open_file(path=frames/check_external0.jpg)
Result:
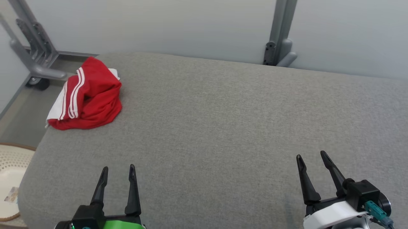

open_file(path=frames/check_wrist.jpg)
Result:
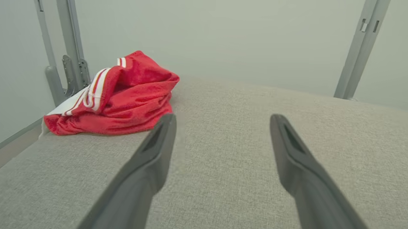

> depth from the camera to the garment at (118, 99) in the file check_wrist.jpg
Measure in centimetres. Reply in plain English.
It's about 34.3 centimetres away.
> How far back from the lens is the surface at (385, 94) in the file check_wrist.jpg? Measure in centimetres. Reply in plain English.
75.8 centimetres.
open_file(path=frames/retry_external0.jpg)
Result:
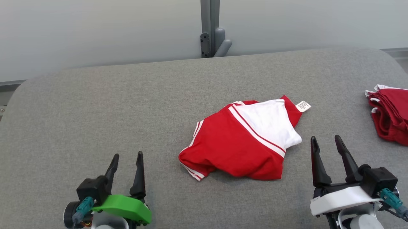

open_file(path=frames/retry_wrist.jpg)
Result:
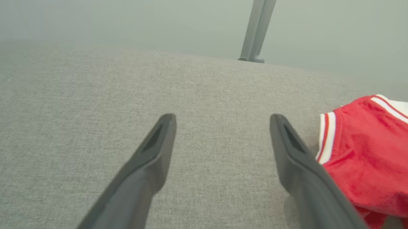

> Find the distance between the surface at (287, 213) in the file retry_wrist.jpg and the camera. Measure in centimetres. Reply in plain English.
It's about 20.1 centimetres away.
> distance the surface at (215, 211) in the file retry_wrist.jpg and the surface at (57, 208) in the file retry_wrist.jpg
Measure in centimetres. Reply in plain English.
It's about 12.1 centimetres.
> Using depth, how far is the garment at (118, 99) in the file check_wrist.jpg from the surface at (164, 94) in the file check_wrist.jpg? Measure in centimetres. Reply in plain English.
approx 7.4 centimetres
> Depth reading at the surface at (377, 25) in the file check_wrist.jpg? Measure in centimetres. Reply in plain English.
It's about 67.0 centimetres away.
